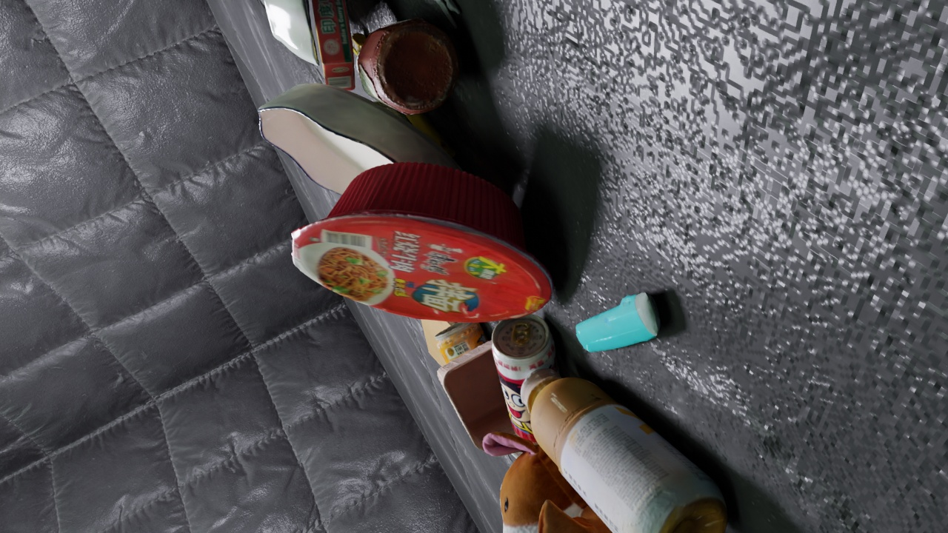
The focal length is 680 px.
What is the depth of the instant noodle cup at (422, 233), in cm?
50.8
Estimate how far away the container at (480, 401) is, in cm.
72.5
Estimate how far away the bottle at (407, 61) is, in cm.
52.2
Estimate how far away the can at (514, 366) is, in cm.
60.9
